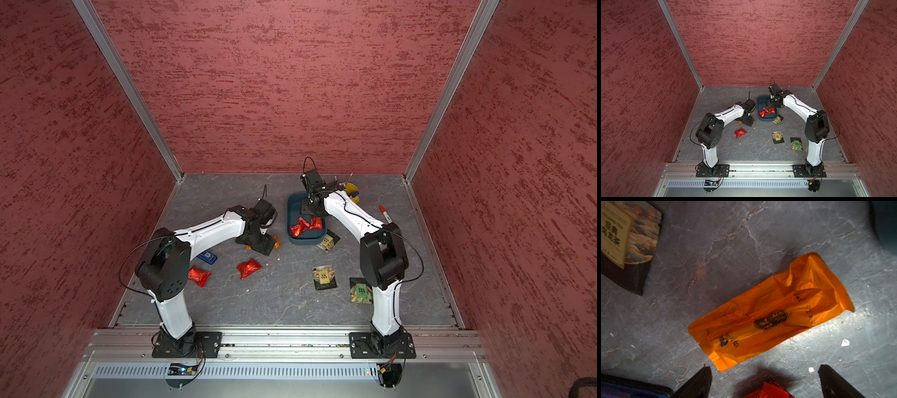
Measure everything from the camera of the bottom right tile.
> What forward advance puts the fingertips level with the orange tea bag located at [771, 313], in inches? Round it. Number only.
1
